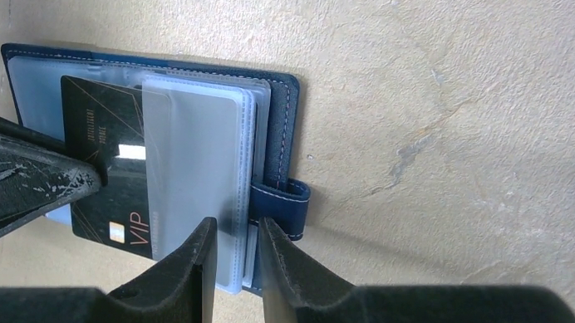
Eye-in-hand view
Question: What's the left-right separation from the fingertips to the dark credit card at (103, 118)?
(A) right 6.0 centimetres
(B) left 6.0 centimetres
Answer: B

Question: What's the left-right separation from the fingertips to the navy-blue bifold card holder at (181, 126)?
(A) left 2.3 centimetres
(B) right 2.3 centimetres
Answer: A

Question: how far ahead along the gripper direction is the dark credit card
(A) 4.4 centimetres
(B) 8.6 centimetres
Answer: A

Question: Give the along-axis distance from the fingertip plane to the navy-blue bifold card holder.
(A) 3.0 centimetres
(B) 1.8 centimetres
(C) 0.6 centimetres
(D) 1.1 centimetres
Answer: A

